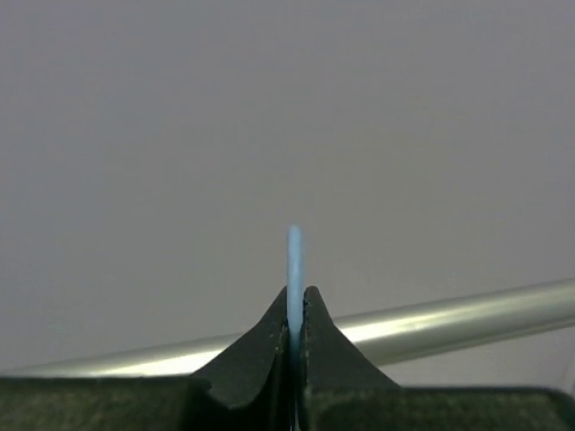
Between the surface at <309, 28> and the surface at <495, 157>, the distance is 10 inches.
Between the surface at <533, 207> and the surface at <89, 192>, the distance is 20 inches.
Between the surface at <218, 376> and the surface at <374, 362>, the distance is 3 inches.
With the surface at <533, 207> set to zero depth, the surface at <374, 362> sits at -16 inches.
